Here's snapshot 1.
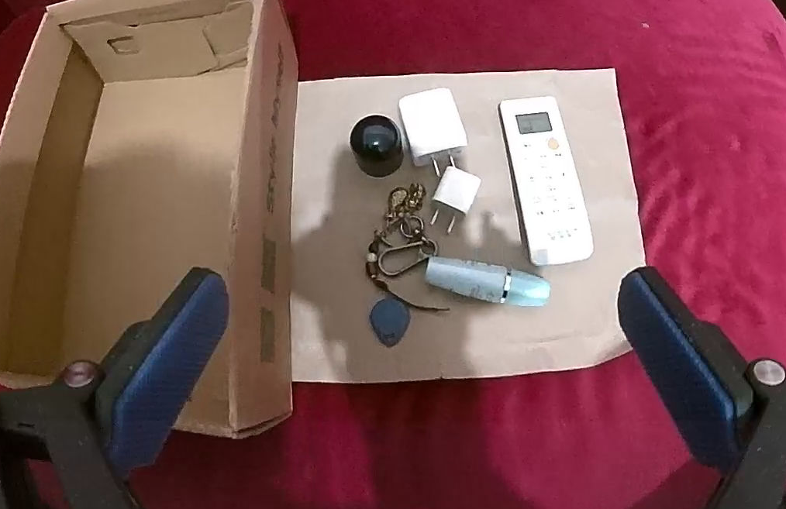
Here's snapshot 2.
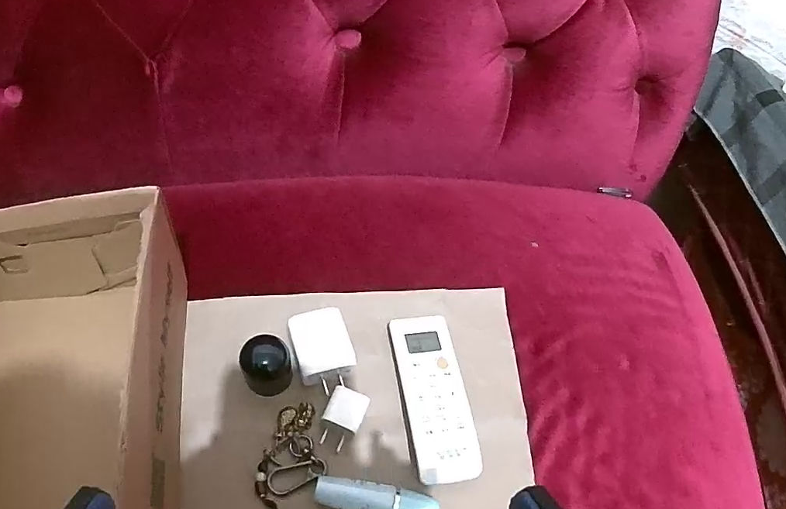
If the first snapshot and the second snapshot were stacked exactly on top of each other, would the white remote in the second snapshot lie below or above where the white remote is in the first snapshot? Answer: Below
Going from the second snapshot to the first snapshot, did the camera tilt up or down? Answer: Down
